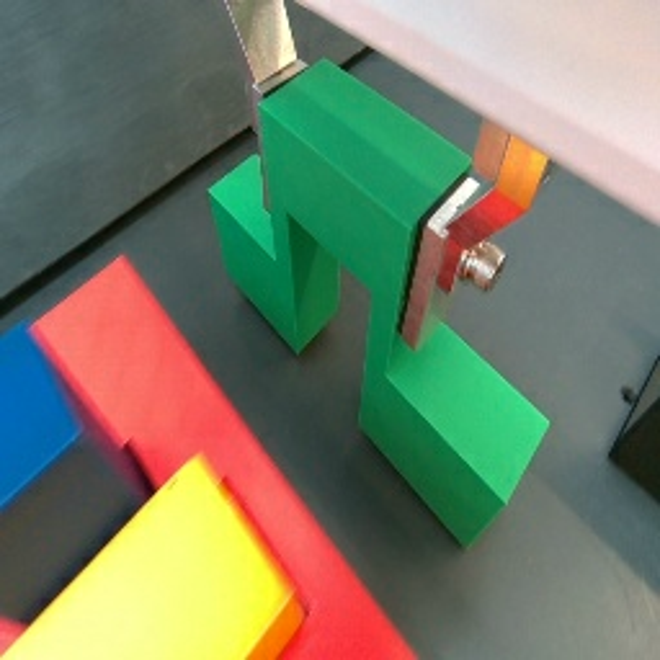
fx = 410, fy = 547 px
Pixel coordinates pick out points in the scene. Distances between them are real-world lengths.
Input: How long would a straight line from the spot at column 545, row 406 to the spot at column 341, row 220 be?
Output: distance from the spot at column 545, row 406 to the spot at column 341, row 220 is roughly 13.3 centimeters
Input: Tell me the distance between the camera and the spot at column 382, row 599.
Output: Seen from the camera, the spot at column 382, row 599 lies at a depth of 16.0 centimeters.
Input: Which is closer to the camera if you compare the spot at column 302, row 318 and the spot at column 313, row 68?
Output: Of the spot at column 302, row 318 and the spot at column 313, row 68, nearest the camera position is the spot at column 313, row 68.
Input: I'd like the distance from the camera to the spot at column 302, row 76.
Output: The picture puts the spot at column 302, row 76 at a depth of 14.4 centimeters.
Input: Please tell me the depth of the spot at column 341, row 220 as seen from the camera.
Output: The distance from the camera to the spot at column 341, row 220 is 13.0 centimeters.
